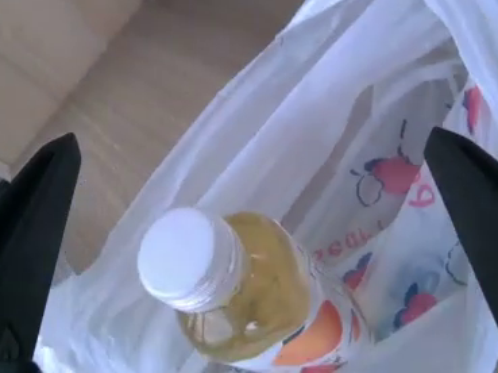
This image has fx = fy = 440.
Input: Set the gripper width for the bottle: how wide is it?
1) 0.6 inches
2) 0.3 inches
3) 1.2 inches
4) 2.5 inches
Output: 4
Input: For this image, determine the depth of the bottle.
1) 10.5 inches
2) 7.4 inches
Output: 2
